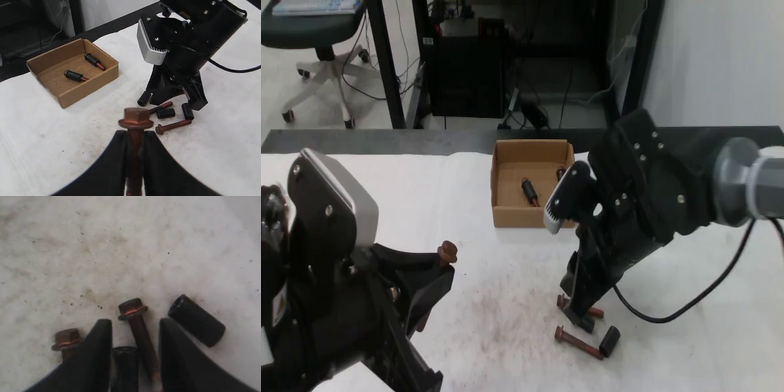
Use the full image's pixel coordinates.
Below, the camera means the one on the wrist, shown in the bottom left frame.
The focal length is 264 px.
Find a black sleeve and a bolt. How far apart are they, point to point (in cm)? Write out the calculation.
Black sleeve: at (125, 366), depth ≈ 16.0 cm
Bolt: at (138, 328), depth ≈ 16.8 cm
Gap in the image plane ≈ 2.2 cm
Depth gap = 16.8 - 16.0 = 0.8 cm
Distance = sqrt(gap in the image plane^2 + depth gap^2) = sqrt(2.2^2 + 0.8^2) = 2.3 cm
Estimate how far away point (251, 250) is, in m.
0.191
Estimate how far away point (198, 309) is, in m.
0.169
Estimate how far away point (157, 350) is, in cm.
17.6
